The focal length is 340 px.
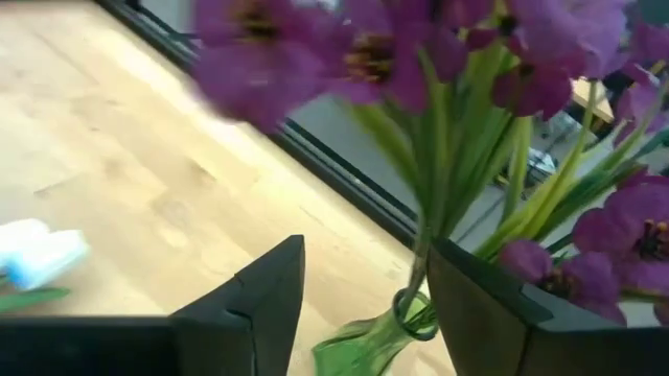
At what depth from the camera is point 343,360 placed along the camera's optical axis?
0.917 ft

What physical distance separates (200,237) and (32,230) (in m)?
0.13

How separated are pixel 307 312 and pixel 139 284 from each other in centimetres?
15.5

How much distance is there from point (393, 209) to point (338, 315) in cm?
17.7

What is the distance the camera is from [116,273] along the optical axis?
29.1 centimetres

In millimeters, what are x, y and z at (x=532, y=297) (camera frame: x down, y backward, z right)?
(22, -68, 40)

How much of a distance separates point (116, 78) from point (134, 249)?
0.26 metres

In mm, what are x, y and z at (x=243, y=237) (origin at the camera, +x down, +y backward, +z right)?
(51, -364, -100)

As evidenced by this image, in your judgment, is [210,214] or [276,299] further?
[210,214]

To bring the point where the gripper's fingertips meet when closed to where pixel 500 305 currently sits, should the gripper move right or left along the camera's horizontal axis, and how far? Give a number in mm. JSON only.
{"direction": "right", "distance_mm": 22}

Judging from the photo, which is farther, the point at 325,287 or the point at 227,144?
the point at 227,144

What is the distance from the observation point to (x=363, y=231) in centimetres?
44.2

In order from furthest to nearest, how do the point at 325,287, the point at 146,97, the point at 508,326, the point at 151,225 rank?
the point at 146,97 > the point at 325,287 > the point at 151,225 > the point at 508,326

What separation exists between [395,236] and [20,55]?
0.51m

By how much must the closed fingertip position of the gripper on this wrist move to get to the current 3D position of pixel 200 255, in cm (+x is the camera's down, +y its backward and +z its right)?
(4.6, -22.2, -14.4)

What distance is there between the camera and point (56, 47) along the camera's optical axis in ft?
1.42

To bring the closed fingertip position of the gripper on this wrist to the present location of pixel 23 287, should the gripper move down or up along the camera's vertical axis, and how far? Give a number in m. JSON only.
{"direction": "down", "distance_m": 0.049}

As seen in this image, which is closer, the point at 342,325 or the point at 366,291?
the point at 342,325

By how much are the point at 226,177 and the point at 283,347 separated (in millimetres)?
354

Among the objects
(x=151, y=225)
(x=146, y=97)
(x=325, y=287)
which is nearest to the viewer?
(x=151, y=225)

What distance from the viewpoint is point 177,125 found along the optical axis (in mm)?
430

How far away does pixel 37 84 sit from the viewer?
38.4 centimetres

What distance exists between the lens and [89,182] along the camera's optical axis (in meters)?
0.33

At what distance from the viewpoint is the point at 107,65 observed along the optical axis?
1.478 ft

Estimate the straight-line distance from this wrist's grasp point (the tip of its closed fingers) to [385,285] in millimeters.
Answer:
309

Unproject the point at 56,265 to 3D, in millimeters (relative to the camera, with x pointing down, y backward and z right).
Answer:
(53, -234, -195)

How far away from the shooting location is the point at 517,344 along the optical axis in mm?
62
